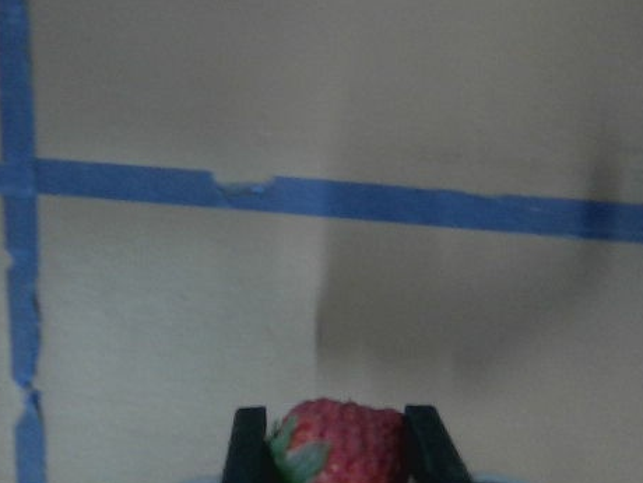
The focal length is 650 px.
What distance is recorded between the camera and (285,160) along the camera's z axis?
170 mm

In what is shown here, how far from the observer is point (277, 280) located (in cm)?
17.8

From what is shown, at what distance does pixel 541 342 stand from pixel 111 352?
12.0cm

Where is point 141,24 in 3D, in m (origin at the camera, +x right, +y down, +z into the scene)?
(-0.046, -0.056, 0.162)

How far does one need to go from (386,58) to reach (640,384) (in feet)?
0.364

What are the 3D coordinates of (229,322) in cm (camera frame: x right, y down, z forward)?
(-2.6, 2.3, 18.2)

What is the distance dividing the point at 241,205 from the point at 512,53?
7.9 centimetres

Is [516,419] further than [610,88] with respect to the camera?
Yes

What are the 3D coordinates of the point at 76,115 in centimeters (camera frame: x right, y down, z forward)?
(-6.6, -3.4, 16.9)

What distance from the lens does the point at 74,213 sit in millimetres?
176

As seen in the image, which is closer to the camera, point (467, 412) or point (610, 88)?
point (610, 88)

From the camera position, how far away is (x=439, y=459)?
0.439ft

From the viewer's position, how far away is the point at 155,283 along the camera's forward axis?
0.180m

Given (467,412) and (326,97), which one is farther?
(467,412)

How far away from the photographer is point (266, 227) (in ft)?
0.573

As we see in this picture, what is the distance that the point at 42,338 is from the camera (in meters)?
0.186

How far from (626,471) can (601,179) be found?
0.083m

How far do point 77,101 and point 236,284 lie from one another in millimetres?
65

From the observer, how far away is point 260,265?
0.177 m

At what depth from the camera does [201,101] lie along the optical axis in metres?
0.167
